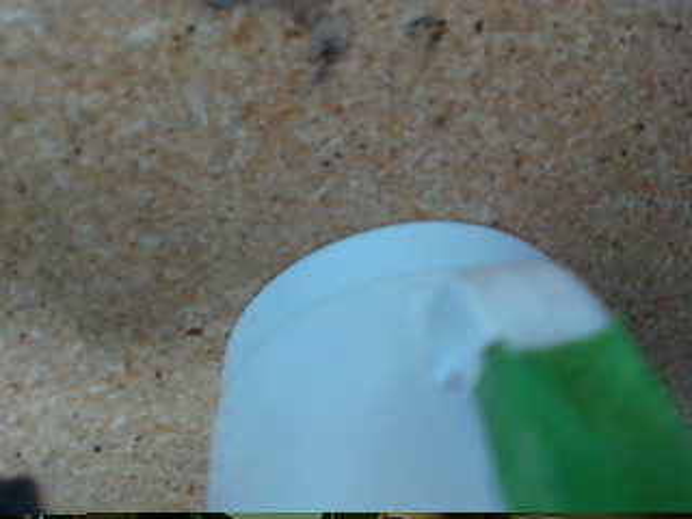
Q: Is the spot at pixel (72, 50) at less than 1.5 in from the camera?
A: no
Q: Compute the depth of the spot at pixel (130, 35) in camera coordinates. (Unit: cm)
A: 7.6 cm
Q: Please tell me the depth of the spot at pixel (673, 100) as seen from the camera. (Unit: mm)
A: 93 mm
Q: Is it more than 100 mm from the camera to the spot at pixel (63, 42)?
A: no
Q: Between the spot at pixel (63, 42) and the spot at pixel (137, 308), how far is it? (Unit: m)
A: 0.042 m
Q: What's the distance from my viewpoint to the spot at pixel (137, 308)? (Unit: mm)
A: 102 mm
